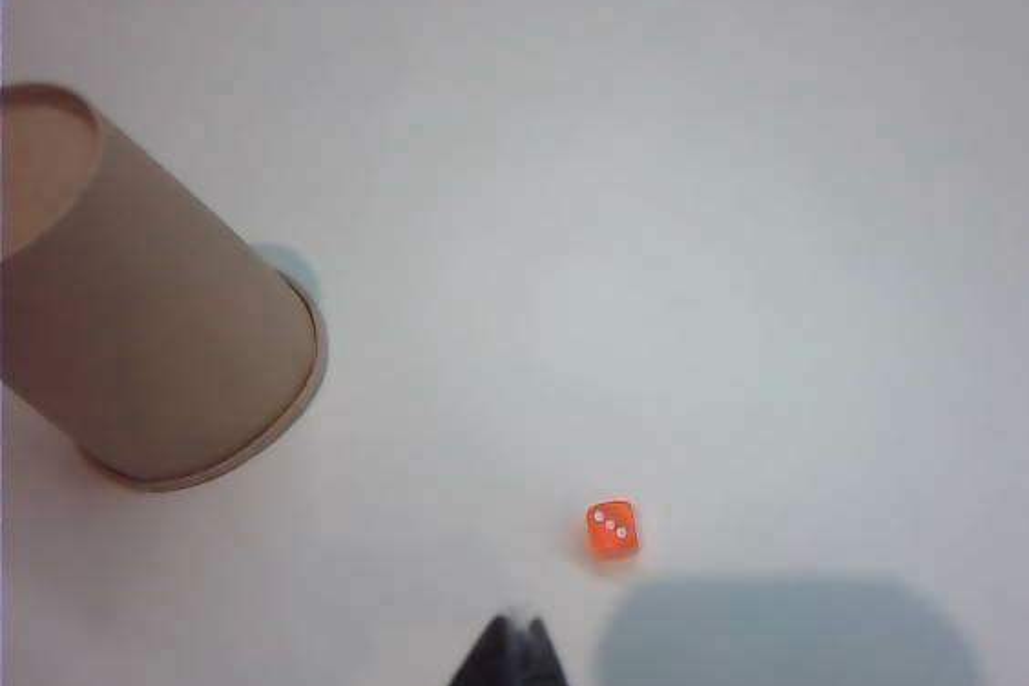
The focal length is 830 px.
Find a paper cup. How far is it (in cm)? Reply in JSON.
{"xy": [146, 320], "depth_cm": 19.1}
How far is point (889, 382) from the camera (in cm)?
23.2
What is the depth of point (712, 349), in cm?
24.2
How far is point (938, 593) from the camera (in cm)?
20.4
